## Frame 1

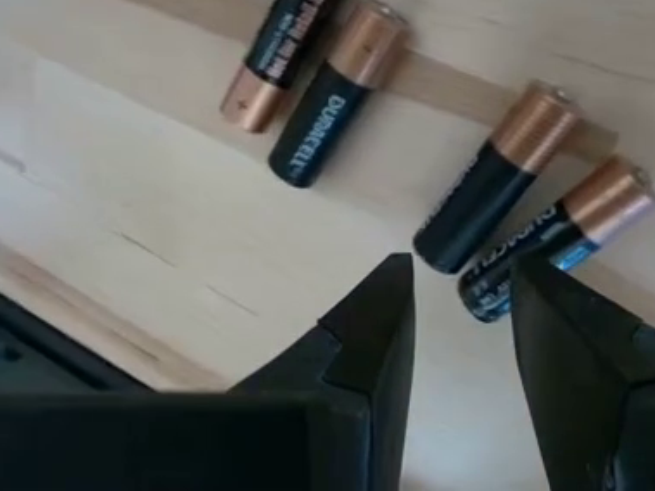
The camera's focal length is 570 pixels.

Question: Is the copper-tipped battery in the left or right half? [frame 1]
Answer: right

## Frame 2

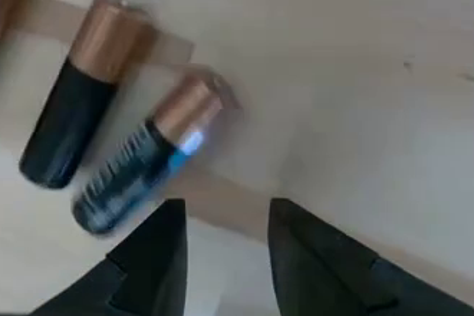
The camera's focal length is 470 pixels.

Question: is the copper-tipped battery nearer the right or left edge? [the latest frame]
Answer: left

